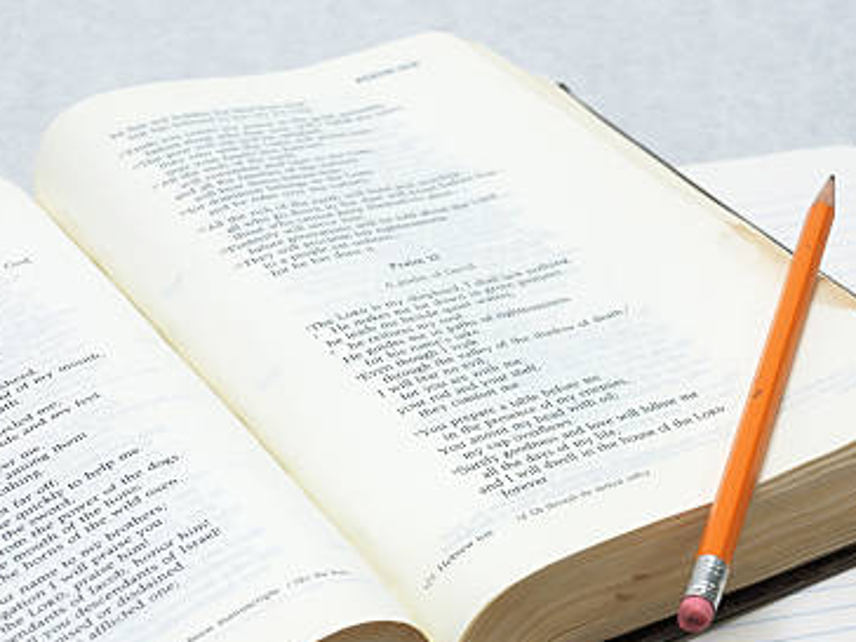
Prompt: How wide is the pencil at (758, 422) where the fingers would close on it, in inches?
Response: 0.3 inches.

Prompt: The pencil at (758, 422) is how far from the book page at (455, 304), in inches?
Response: 3.6 inches.

